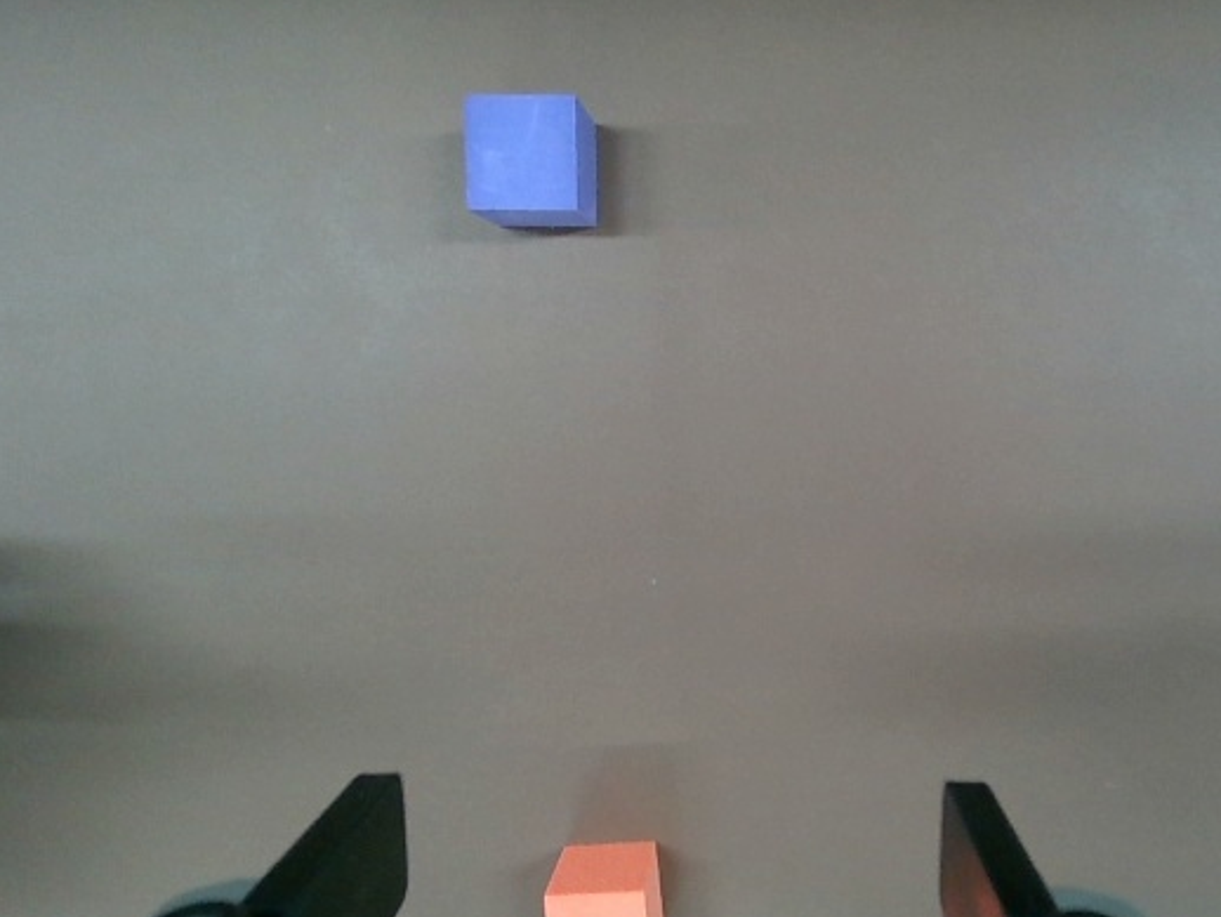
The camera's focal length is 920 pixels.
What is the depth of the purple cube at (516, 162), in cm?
49.5
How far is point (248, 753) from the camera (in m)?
0.577
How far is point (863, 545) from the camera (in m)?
0.559
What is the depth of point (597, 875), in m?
0.554
